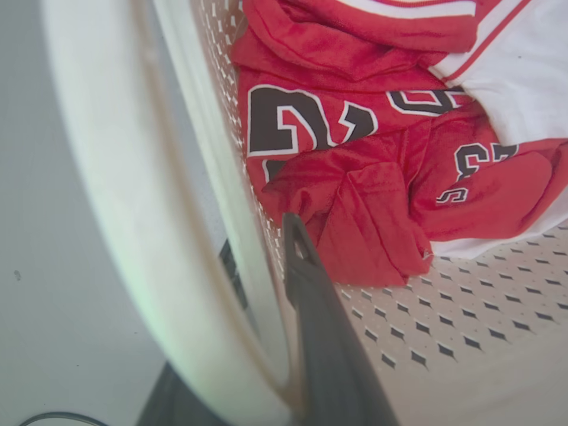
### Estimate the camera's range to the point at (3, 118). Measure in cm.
37.6 cm

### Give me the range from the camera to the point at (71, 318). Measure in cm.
40.5 cm

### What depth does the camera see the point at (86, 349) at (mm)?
410 mm

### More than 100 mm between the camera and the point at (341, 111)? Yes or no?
Yes

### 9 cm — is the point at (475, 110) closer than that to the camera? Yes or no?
No

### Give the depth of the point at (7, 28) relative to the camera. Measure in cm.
36.4 cm

